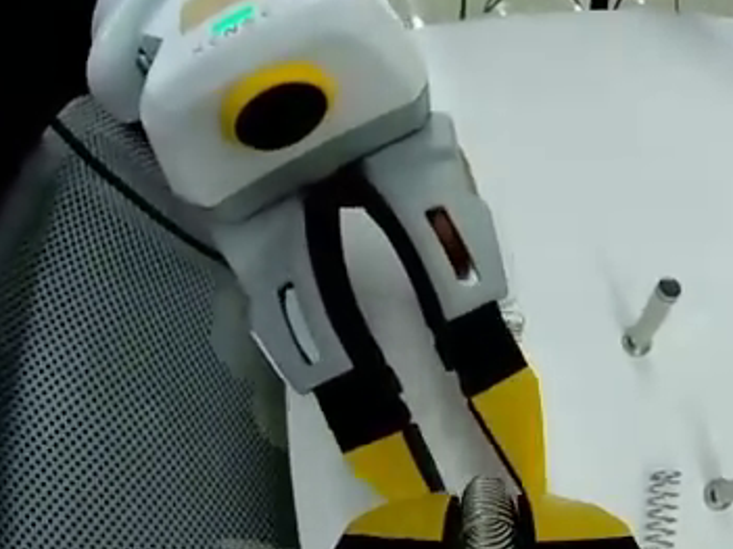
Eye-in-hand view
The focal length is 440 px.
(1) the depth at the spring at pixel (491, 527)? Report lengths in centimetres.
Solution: It's 9.8 centimeters away.
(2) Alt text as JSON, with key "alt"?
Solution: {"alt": "A white and grey gripper with black and yellow fingers around a metal coil, above a white surface with small metal parts."}
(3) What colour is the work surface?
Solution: White
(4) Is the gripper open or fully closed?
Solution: It's partly open, with its jaws around a coiled metal piece.
